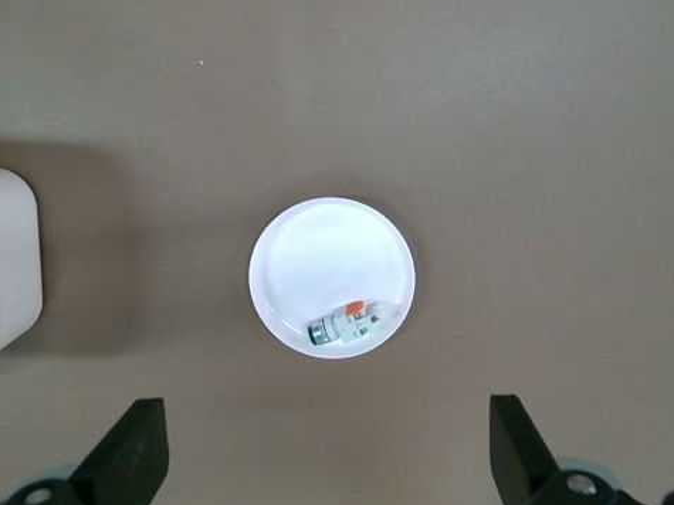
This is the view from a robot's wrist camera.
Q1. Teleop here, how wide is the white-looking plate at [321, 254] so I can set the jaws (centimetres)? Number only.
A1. 18.5

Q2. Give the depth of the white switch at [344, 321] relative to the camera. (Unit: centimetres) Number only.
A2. 59.9

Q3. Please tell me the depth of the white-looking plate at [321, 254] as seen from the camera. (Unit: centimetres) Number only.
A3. 61.5

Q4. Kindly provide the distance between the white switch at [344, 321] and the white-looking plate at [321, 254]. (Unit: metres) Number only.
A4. 0.077

